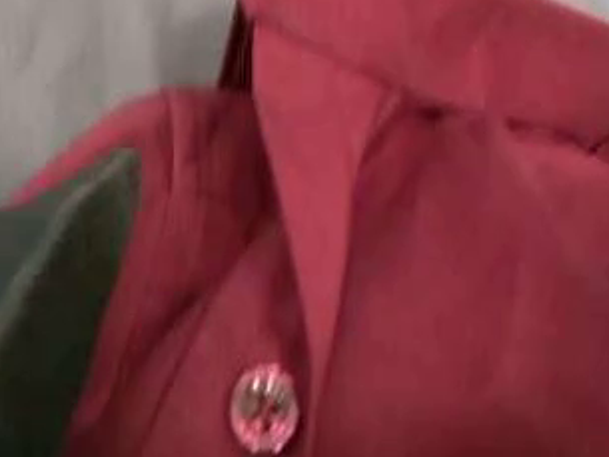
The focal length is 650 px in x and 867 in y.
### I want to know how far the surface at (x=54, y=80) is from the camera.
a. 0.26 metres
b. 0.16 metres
b.

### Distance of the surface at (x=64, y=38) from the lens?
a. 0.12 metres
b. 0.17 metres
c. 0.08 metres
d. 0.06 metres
b.

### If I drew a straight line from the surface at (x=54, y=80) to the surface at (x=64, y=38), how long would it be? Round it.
0.01 metres

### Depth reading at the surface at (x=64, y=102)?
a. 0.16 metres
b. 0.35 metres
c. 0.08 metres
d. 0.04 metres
a.

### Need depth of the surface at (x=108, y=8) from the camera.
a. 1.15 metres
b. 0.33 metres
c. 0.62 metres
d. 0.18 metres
d.

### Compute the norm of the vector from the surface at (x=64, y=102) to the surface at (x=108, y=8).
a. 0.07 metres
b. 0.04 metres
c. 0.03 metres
c.

